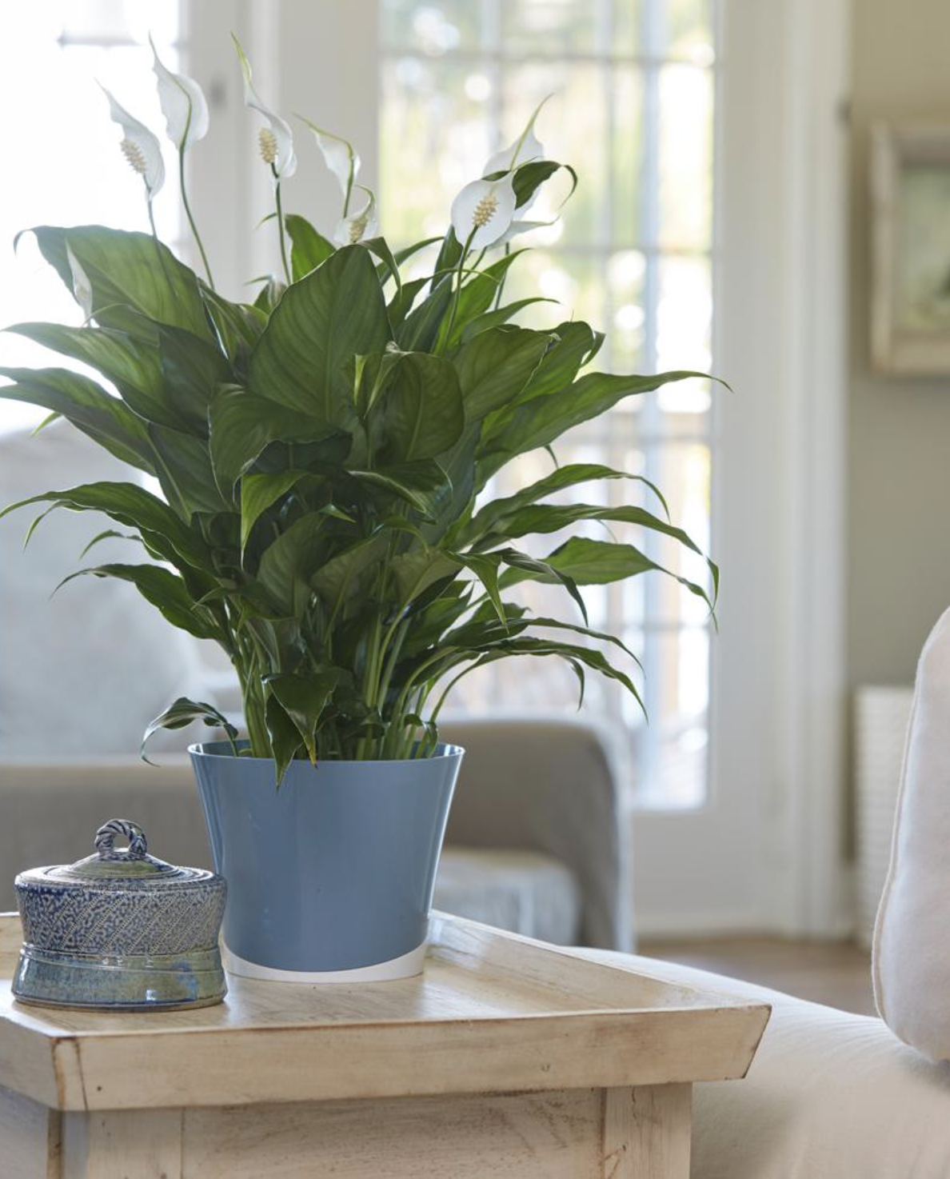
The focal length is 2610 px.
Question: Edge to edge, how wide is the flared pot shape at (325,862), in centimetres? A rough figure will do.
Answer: about 17 centimetres

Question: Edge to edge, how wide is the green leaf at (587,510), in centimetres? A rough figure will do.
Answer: about 5 centimetres

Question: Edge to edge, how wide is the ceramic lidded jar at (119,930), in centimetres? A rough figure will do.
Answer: about 13 centimetres

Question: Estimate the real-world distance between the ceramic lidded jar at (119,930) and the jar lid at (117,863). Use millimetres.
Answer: about 55 millimetres

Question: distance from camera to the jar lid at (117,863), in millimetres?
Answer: about 1819 millimetres

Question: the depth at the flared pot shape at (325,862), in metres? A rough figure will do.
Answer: about 1.91 metres

